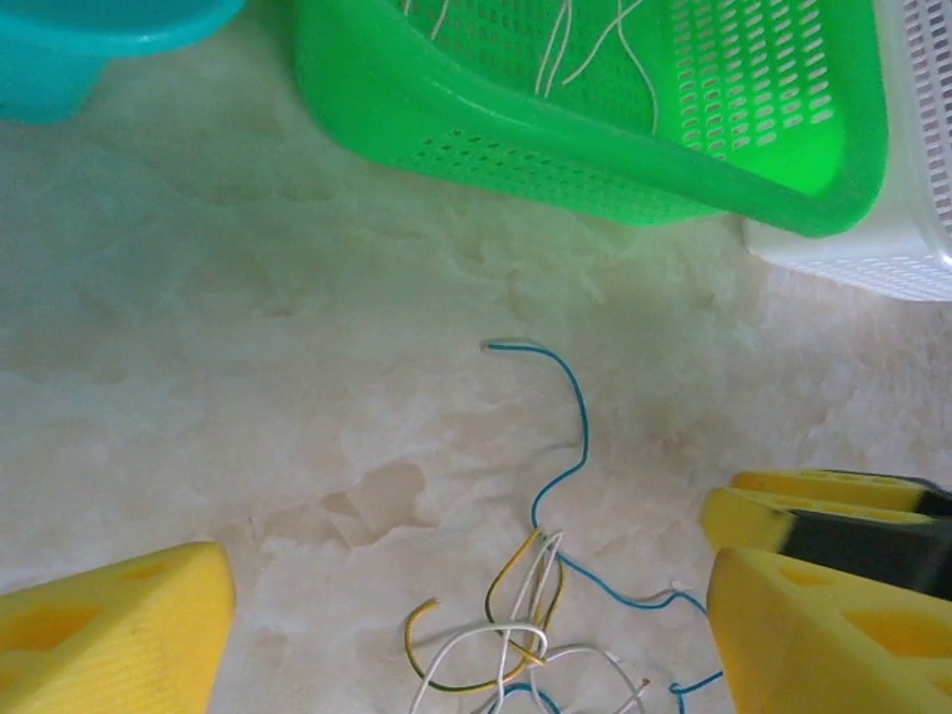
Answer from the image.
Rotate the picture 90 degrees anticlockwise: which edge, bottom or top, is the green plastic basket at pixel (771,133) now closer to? Top
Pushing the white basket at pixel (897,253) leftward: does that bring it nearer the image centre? Yes
